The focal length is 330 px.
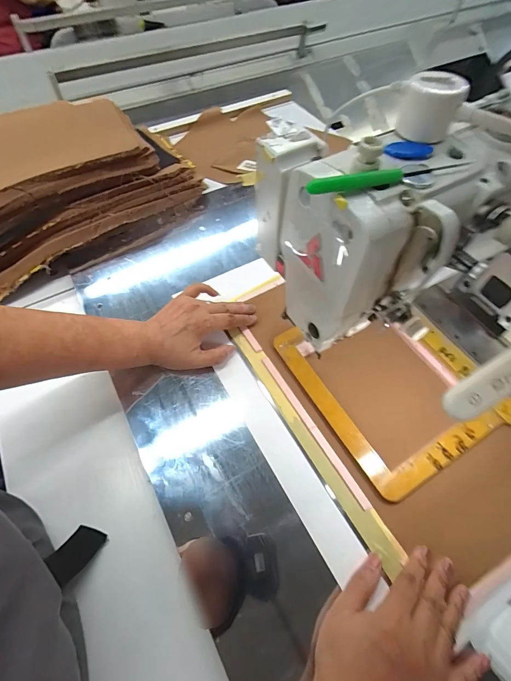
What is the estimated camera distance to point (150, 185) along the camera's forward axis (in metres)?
0.568

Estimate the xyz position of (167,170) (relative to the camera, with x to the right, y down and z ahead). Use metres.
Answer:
(-0.153, -0.296, 0.580)

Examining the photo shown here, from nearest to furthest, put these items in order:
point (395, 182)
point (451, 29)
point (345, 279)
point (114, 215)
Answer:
point (395, 182)
point (345, 279)
point (114, 215)
point (451, 29)

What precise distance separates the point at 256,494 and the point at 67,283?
441 millimetres

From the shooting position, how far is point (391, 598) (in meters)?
0.290

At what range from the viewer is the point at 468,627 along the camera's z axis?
0.984ft

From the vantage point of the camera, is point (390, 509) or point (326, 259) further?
point (390, 509)

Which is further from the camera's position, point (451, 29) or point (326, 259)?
point (451, 29)

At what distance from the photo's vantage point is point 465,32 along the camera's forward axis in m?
1.177

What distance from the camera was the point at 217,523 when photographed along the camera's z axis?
0.352 meters

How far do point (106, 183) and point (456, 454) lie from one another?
62.6 cm

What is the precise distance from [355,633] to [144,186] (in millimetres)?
641

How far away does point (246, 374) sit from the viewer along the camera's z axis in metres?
0.438

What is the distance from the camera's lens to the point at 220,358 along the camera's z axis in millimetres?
429

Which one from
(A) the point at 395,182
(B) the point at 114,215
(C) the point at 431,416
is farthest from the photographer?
(B) the point at 114,215

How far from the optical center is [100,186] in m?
0.539

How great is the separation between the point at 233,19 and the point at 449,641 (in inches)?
68.65

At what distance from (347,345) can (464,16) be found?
1467 millimetres

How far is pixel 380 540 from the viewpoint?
13.34 inches

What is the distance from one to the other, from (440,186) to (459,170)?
0.023 meters

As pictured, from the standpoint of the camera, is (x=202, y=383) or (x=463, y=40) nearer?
(x=202, y=383)

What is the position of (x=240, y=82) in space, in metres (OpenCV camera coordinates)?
(-0.047, -0.796, 1.028)

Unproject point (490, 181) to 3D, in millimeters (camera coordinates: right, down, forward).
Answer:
(166, -112, 235)
